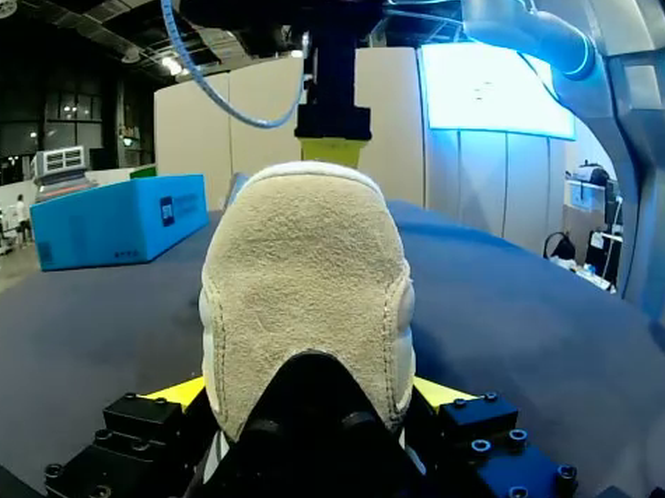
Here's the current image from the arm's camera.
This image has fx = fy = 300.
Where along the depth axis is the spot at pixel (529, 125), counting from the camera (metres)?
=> 1.47
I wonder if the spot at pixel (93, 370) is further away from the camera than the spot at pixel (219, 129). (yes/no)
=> No.
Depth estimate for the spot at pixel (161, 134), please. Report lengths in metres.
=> 2.35
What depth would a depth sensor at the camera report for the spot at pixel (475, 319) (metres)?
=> 0.23
